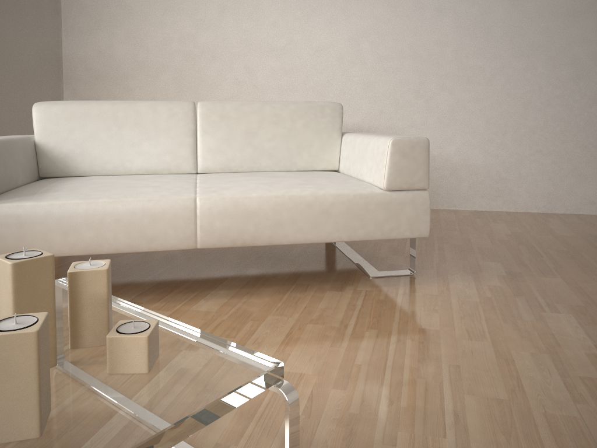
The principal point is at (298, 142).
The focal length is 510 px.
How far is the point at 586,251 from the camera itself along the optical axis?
2474 millimetres

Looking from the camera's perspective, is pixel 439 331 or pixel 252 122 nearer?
pixel 439 331

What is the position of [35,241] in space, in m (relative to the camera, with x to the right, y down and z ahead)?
(-0.87, 0.33, 1.70)

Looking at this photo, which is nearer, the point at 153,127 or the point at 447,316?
the point at 447,316

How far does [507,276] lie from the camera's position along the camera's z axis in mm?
2088

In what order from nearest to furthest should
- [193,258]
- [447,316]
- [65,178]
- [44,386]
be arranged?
1. [44,386]
2. [447,316]
3. [65,178]
4. [193,258]

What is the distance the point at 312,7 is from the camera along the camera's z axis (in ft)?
12.6

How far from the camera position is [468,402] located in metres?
1.16

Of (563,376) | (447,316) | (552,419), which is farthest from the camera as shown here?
(447,316)

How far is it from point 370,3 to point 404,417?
3084 mm

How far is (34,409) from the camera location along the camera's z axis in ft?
2.08

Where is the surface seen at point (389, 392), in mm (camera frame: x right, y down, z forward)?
(215, 591, 1206)

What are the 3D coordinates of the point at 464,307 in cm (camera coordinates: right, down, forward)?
(57, 57, 175)

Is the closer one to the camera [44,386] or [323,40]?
[44,386]

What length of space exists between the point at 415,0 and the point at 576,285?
7.54 ft

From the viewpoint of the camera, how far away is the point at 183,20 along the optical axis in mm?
4087

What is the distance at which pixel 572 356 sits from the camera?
1.39 metres

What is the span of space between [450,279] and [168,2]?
3.13m

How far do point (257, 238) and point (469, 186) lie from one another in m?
2.23

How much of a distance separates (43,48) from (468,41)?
3319 mm

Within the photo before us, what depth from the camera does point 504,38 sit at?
3.51 metres

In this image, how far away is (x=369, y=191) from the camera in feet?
6.33

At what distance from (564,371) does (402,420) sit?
50 centimetres
